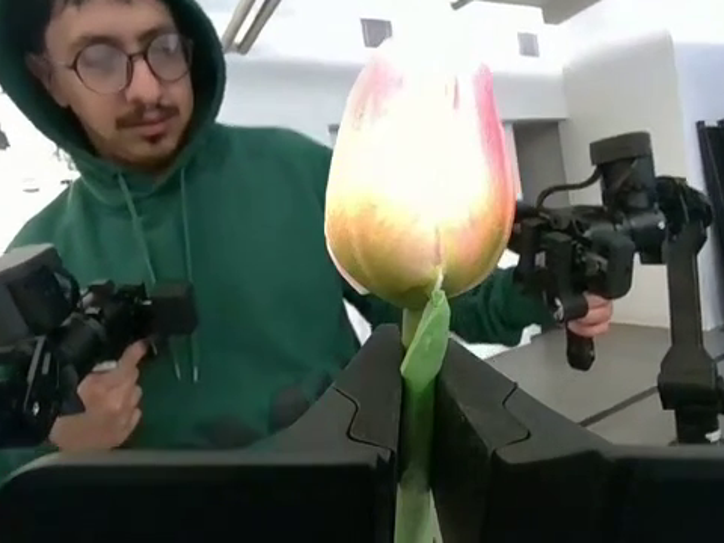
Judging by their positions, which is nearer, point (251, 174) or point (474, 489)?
point (474, 489)

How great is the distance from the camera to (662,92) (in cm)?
346.1

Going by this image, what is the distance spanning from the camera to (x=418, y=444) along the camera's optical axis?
0.082m

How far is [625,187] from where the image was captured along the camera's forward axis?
0.529 meters

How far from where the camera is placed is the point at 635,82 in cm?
361.8

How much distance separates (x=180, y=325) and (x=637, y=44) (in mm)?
4220

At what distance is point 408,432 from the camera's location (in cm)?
8.2

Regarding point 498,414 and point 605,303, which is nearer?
point 498,414

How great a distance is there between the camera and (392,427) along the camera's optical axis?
64mm

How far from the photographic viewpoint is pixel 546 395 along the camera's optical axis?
3.148m

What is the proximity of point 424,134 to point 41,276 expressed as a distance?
35.6 centimetres

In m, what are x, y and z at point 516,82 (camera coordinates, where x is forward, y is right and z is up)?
(4.037, 1.289, 1.577)

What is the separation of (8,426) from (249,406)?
27.8cm

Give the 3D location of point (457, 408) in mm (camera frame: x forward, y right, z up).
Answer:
(72, 14, -20)

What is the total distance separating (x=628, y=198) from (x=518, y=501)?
0.558 meters

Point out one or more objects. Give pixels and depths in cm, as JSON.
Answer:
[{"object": "green hoodie", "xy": [260, 249], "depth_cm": 57.2}, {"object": "pink tulip", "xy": [417, 166], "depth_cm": 7.1}]

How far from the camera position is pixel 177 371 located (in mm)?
538
